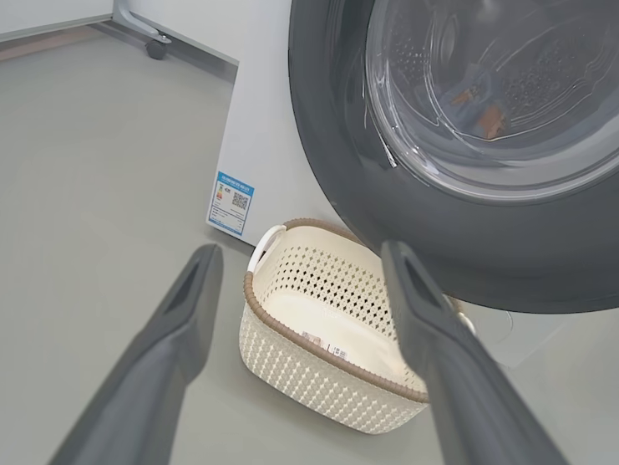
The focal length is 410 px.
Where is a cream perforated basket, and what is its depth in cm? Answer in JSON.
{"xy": [332, 281], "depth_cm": 61.5}
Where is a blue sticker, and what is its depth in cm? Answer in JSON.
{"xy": [232, 193], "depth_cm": 62.0}
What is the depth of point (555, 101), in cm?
44.0
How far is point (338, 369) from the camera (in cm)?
40.8
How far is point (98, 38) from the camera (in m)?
1.194
